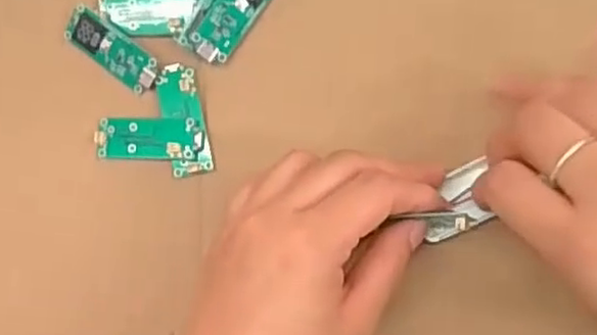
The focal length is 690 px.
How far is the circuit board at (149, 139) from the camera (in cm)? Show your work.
Edges: (95, 139), (203, 139)
Actual span ≈ 5.0 cm
Apparent span = 203 − 95 = 108 px
Distance = focal length × actual span ÷ apparent span = 690 × 5.0 ÷ 108 = 31.9 cm
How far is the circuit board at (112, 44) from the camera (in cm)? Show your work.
Edges: (70, 18), (155, 84)
Actual span ≈ 5.0 cm
Apparent span = √((155 − 70)² + (84 − 18)²) = 108 px
Distance = focal length × actual span ÷ apparent span = 690 × 5.0 ÷ 108 = 31.9 cm
